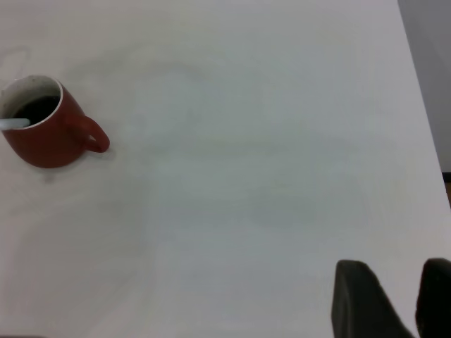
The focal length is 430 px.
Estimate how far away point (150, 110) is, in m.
0.597
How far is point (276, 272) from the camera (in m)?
0.477
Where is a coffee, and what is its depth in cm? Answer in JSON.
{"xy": [36, 110], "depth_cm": 55.6}
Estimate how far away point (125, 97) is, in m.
0.609
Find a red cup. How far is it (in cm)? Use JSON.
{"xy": [53, 142], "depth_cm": 51.7}
